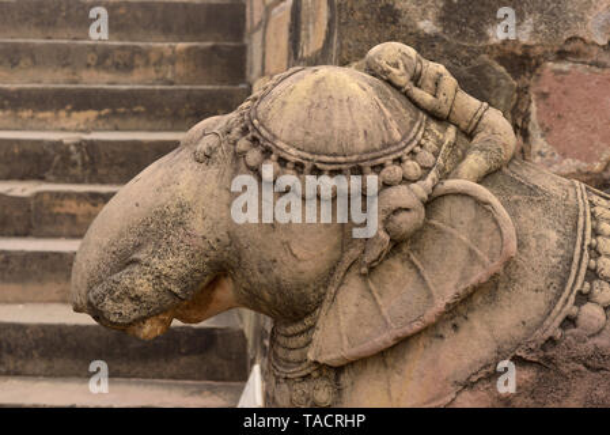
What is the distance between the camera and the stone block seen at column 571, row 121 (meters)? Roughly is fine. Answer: Its depth is about 3.33 m.
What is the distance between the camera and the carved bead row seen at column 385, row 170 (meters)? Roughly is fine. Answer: Its depth is about 2.60 m.
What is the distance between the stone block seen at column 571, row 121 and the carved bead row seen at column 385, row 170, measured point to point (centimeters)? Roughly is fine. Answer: 102 cm or so.
